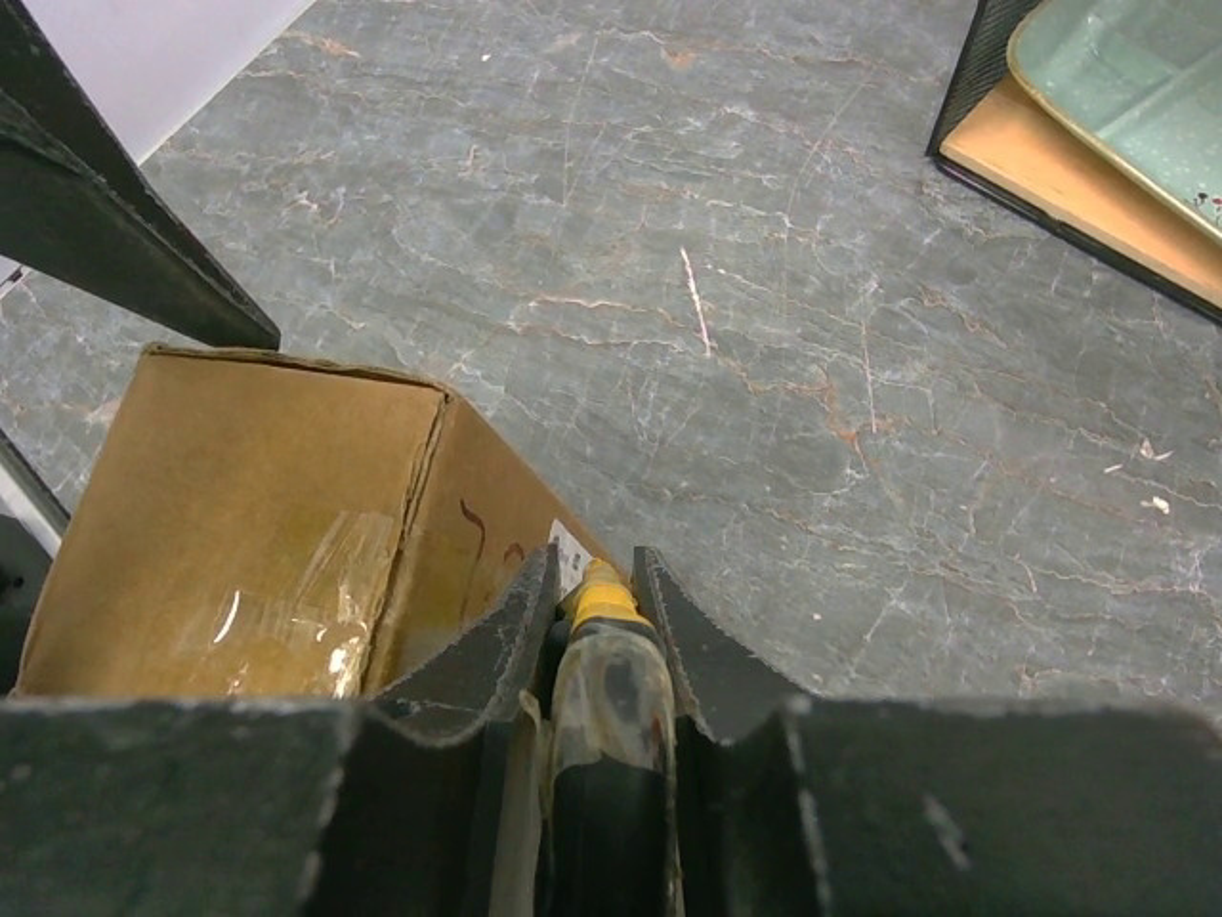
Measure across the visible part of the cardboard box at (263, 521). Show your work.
True size ≈ 11.1 cm
Endpoints: (73, 521), (575, 521)
Apparent size = 575 − 73 = 502 px
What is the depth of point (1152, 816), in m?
0.03
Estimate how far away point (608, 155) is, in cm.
43.5
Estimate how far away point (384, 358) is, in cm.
41.6
